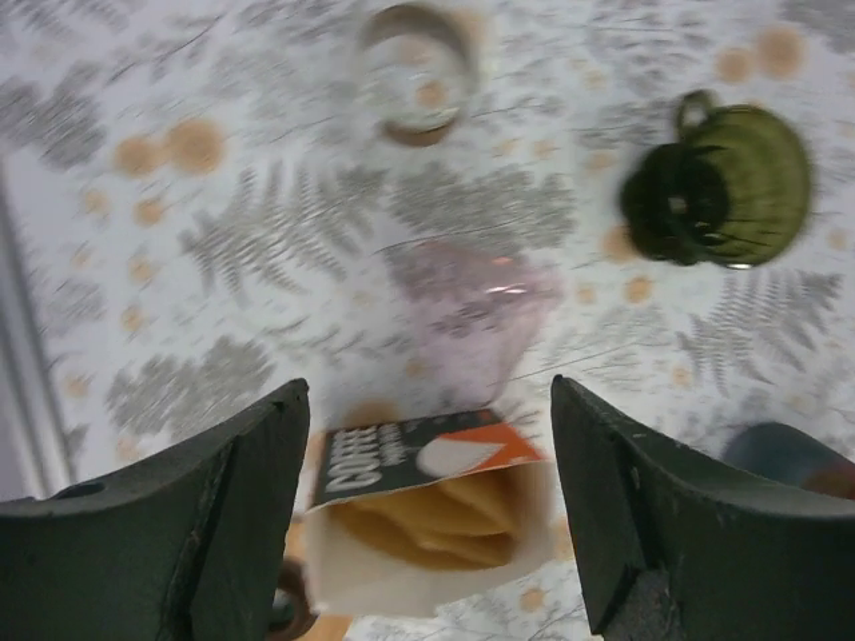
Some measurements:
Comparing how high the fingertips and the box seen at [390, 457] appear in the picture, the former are higher.
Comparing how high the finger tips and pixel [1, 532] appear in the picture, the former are higher.
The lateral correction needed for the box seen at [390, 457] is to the left.
